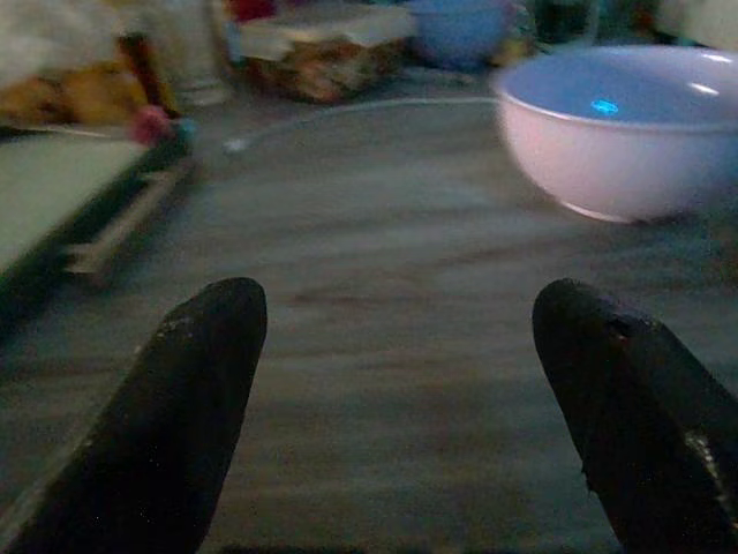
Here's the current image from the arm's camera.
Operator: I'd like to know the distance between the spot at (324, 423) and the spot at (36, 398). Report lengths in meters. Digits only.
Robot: 0.111
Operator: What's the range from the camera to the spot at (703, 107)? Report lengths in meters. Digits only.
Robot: 0.256
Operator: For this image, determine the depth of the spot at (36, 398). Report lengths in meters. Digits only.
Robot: 0.174
